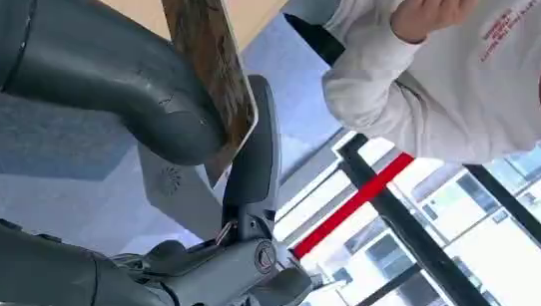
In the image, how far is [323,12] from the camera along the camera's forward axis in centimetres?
98.4

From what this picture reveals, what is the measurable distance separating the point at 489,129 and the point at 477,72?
0.372ft

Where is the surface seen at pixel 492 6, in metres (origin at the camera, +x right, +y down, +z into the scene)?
(0.418, -0.278, 0.866)

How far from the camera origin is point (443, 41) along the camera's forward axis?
904mm

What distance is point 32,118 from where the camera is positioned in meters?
1.550

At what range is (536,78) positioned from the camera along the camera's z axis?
0.820 m

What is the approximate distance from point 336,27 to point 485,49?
31.2 cm

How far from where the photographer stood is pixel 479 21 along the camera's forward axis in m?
0.871

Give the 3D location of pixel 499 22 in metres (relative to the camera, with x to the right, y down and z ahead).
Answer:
(0.427, -0.245, 0.857)

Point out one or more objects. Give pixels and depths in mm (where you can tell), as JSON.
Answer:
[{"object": "seated person", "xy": [495, 46], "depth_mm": 860}, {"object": "thin patterned card", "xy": [207, 35]}]

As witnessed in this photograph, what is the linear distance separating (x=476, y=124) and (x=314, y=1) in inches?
16.16

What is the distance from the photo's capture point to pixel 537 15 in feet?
2.738

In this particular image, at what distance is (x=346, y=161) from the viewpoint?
13.254 ft

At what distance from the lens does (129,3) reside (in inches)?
18.53
